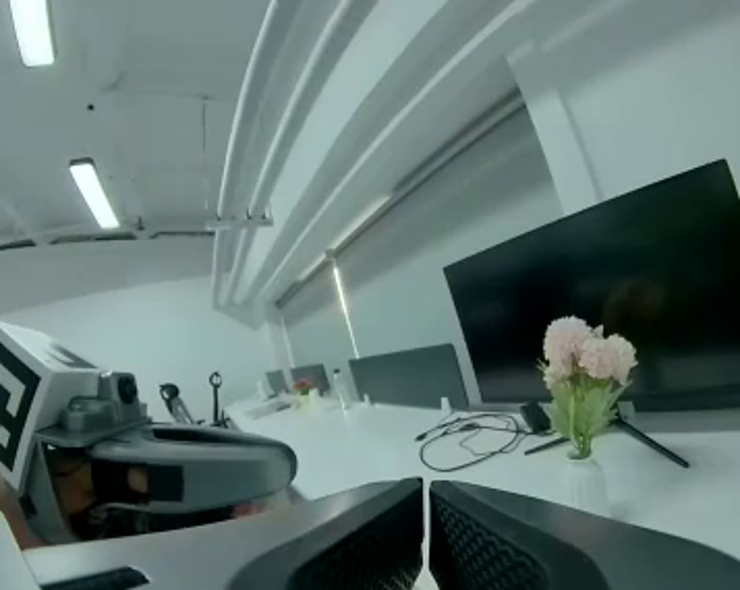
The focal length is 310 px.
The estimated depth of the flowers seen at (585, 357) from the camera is 29 cm.
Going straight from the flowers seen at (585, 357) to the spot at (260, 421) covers 188 cm.
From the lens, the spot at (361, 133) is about 132 cm away.
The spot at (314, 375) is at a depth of 195 cm.
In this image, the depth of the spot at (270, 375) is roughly 303 cm.
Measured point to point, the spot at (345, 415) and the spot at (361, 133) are 129 cm apart.
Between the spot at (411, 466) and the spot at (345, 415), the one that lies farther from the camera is the spot at (345, 415).
